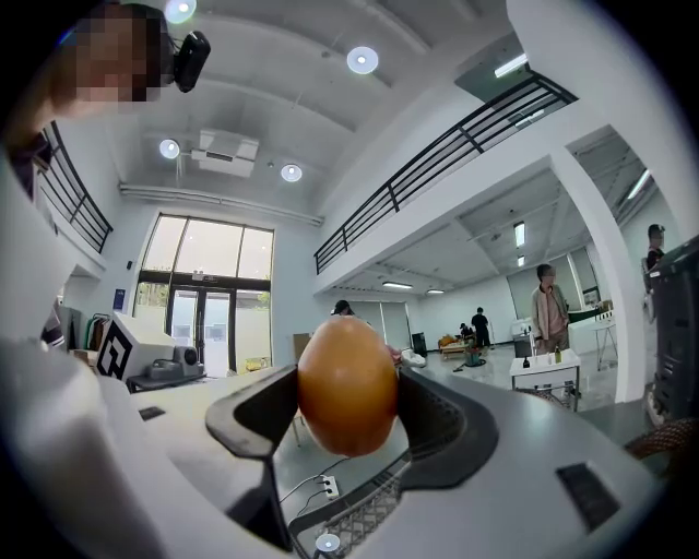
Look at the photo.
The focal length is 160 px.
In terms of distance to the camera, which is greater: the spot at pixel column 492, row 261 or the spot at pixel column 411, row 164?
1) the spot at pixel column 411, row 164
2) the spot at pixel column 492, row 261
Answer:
2
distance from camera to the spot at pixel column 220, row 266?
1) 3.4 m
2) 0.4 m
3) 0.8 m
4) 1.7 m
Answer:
1
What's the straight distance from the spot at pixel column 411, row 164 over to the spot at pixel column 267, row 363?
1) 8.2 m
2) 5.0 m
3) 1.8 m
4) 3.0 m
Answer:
2
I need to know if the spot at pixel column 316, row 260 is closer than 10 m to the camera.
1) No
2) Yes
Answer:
2
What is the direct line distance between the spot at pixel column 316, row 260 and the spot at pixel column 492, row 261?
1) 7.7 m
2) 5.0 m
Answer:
2
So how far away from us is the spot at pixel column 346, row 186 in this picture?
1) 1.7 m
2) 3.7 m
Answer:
2
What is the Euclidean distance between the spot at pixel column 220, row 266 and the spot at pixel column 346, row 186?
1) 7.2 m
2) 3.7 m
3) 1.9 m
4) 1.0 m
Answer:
2
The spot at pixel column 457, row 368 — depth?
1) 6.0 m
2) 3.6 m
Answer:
2
